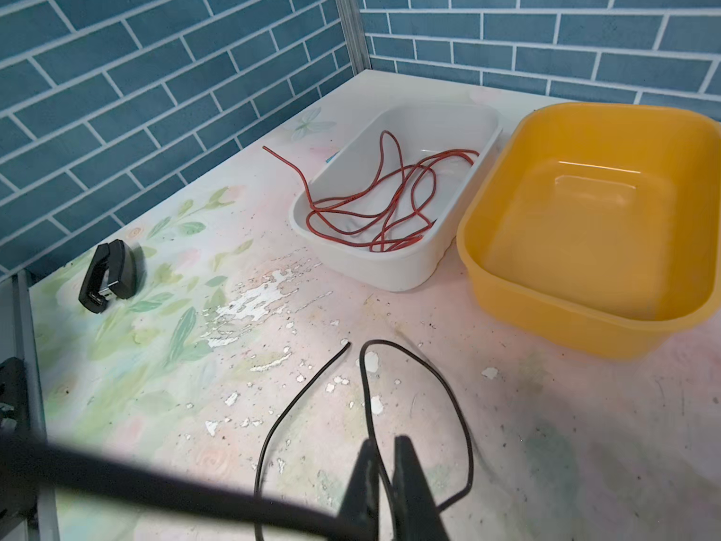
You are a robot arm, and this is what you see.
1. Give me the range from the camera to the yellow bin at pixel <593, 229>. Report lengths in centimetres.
30.9 centimetres
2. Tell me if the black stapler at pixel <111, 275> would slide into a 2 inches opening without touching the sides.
nope
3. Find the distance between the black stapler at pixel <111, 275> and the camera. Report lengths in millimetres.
392 millimetres
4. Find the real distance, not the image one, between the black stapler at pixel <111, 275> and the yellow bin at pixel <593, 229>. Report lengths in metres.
0.546 metres
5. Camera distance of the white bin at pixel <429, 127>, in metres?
0.427 metres
